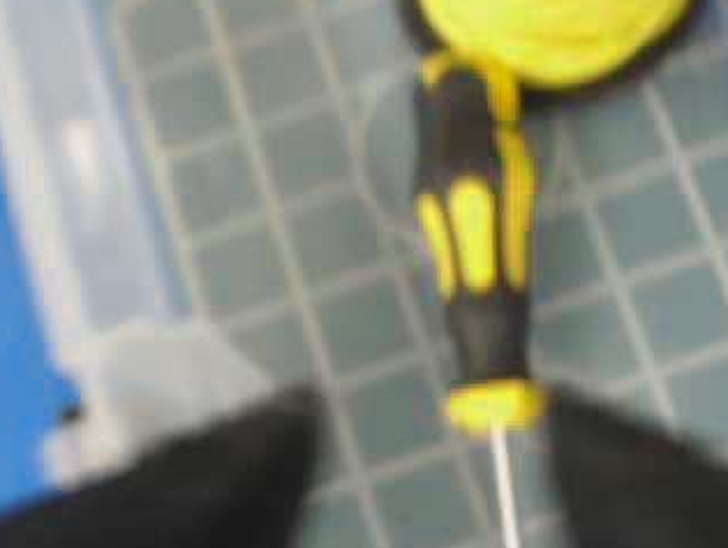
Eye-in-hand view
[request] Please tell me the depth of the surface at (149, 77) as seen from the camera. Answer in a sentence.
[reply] The z-distance from the camera to the surface at (149, 77) is 0.410 metres.
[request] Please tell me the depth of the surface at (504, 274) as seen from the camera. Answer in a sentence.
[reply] The z-distance from the camera to the surface at (504, 274) is 0.329 metres.
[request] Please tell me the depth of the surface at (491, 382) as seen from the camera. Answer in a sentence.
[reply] The z-distance from the camera to the surface at (491, 382) is 0.322 metres.
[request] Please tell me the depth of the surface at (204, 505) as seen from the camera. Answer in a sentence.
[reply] The z-distance from the camera to the surface at (204, 505) is 0.119 metres.
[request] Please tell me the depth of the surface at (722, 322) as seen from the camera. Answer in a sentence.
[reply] The z-distance from the camera to the surface at (722, 322) is 0.354 metres.
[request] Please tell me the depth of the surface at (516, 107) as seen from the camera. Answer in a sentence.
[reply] The z-distance from the camera to the surface at (516, 107) is 0.368 metres.
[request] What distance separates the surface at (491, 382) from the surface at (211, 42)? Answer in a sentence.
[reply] A string stretched from the surface at (491, 382) to the surface at (211, 42) would measure 0.140 metres.
